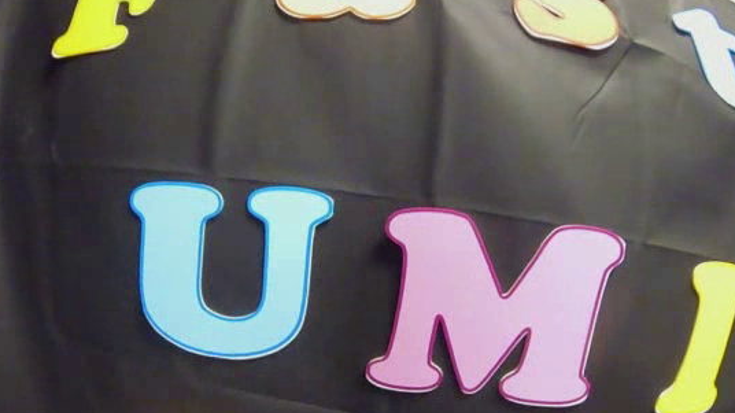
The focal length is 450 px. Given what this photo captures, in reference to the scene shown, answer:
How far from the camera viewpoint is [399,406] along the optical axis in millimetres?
579

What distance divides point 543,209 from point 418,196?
17.1 cm

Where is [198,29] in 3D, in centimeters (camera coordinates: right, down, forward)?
(-25.6, -34.1, 63.0)

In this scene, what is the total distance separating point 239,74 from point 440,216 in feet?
1.229

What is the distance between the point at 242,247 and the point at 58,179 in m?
0.393

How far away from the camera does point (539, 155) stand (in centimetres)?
56.1

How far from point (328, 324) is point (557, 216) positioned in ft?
1.185

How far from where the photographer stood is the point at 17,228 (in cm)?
64.6

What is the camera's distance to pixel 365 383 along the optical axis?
22.97 inches

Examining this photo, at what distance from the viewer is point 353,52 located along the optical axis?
602mm

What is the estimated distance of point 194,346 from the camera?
0.602 metres

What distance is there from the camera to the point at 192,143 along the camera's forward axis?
2.035 feet

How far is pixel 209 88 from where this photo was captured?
62.3 cm

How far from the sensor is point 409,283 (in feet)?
1.874

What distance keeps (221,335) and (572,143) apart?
598 millimetres

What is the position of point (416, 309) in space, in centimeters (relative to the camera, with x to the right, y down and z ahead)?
(6.8, 15.3, 56.9)

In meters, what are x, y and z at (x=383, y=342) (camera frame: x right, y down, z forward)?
(0.027, 0.212, 0.583)

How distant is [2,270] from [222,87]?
0.591 meters
